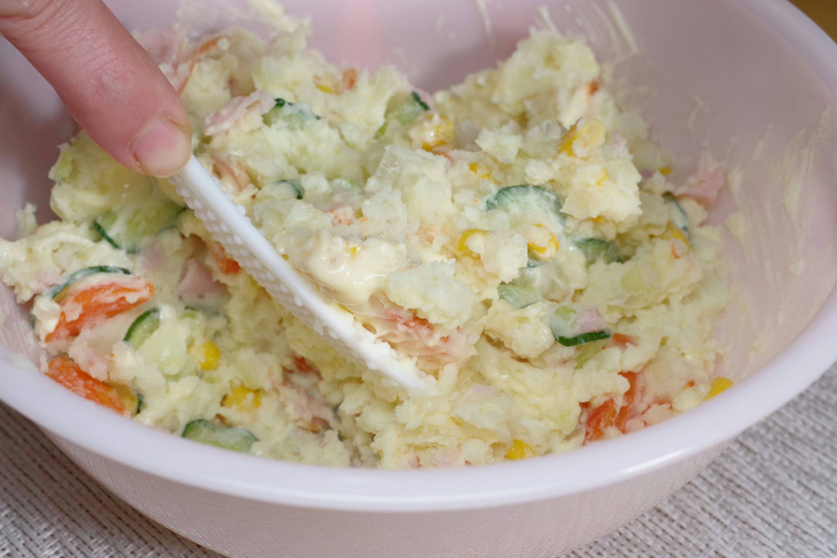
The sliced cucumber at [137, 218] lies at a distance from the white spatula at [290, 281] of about 0.06 meters.
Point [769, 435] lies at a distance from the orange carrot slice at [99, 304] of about 0.19 meters.
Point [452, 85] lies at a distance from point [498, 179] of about 0.07 meters.
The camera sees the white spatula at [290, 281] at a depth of 0.28 meters.
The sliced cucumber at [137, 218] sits 0.32 meters from the camera.
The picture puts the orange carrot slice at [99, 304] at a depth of 0.30 meters.
